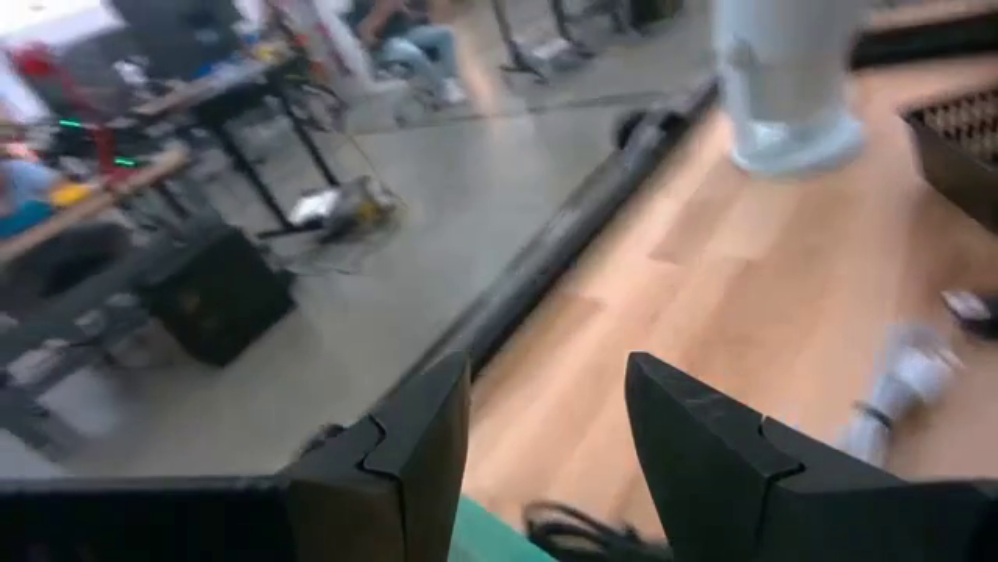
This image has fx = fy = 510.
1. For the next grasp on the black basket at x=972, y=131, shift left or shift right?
Right
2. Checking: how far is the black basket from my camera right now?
Around 36.1cm
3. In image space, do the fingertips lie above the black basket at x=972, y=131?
No
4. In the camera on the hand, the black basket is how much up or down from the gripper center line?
3.6cm up
